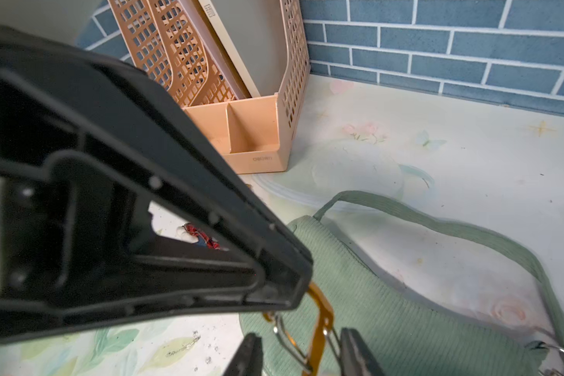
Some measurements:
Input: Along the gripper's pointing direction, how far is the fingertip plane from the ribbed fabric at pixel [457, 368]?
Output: Close to 7.8 cm.
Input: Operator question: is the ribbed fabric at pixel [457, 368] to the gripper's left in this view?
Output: no
